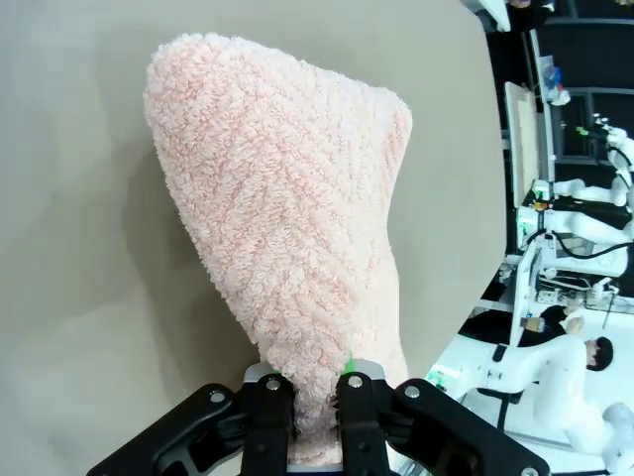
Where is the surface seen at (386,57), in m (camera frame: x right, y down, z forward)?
(0.075, -0.196, 0.337)

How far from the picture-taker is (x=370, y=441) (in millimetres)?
82

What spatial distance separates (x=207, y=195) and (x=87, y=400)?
0.453ft

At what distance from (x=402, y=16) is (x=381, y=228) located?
34.7cm

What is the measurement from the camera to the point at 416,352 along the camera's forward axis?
448 mm

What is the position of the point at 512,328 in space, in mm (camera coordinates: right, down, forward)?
(1101, 474, 1763)

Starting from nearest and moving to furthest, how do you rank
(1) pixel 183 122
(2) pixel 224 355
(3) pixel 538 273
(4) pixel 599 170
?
(1) pixel 183 122 → (2) pixel 224 355 → (3) pixel 538 273 → (4) pixel 599 170

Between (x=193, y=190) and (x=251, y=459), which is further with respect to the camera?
(x=193, y=190)

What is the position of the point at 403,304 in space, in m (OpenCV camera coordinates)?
(0.102, 0.071, 0.403)

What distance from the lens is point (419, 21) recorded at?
39.6 cm

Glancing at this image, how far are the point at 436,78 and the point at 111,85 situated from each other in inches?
16.54

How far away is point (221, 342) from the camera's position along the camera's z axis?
0.711ft

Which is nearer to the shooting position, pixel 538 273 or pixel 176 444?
pixel 176 444

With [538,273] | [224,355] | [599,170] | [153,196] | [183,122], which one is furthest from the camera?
[599,170]

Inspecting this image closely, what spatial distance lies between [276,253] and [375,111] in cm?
7.5

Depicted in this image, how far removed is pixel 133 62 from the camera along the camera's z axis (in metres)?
0.153

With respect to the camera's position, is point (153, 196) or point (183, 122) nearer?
point (183, 122)

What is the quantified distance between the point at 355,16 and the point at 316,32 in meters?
0.069

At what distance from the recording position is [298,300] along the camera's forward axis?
11.3 cm

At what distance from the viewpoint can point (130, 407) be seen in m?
0.169

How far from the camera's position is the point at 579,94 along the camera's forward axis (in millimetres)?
2948

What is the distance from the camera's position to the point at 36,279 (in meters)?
0.130

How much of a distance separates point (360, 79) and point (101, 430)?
0.334 metres
